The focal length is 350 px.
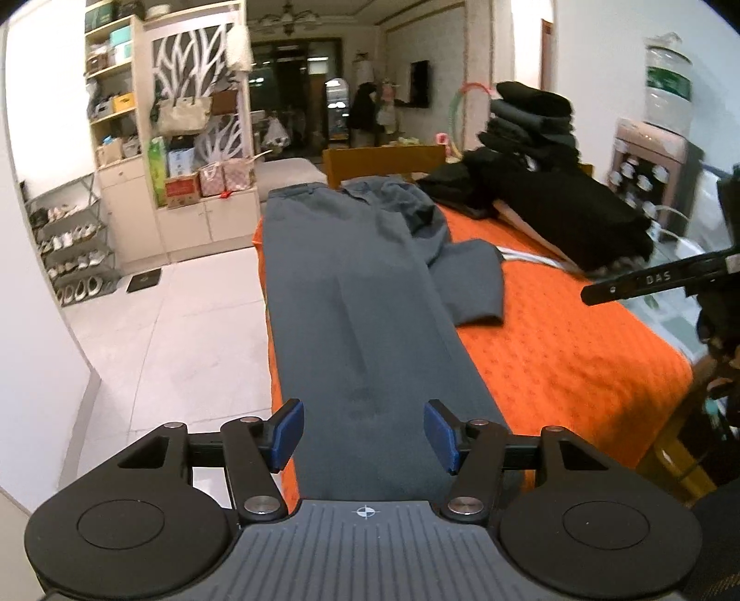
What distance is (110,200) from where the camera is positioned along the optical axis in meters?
2.006

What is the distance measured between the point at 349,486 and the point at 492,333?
0.270 metres

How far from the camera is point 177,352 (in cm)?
157.9

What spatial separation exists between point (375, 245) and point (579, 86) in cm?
135.8

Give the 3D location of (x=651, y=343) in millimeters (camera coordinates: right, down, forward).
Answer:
(450, 36, 409)

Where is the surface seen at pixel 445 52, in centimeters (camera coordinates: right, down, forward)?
(89.1, -298.9, 295.5)

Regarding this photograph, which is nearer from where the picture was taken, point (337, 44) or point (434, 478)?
point (434, 478)

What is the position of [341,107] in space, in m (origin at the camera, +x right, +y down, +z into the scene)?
(-0.372, -3.218, 4.525)

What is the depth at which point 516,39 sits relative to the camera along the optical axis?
6.536ft

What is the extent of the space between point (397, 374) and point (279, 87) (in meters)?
5.226

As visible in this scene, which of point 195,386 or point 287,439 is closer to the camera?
point 287,439

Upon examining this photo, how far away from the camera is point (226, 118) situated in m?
2.211

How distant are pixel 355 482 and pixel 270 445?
19.3cm

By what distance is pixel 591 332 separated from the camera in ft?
1.426

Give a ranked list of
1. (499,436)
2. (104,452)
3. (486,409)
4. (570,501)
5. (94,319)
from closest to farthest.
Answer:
1. (570,501)
2. (499,436)
3. (486,409)
4. (104,452)
5. (94,319)

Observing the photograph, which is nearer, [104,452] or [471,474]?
[471,474]

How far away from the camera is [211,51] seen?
6.029ft

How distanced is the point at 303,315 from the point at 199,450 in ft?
1.194

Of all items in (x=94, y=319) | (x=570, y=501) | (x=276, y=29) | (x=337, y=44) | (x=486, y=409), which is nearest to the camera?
(x=570, y=501)

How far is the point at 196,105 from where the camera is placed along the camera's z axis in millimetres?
1998

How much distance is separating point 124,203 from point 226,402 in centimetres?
190.6

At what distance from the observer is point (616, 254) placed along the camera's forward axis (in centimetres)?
52.3

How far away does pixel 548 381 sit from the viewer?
0.362 metres
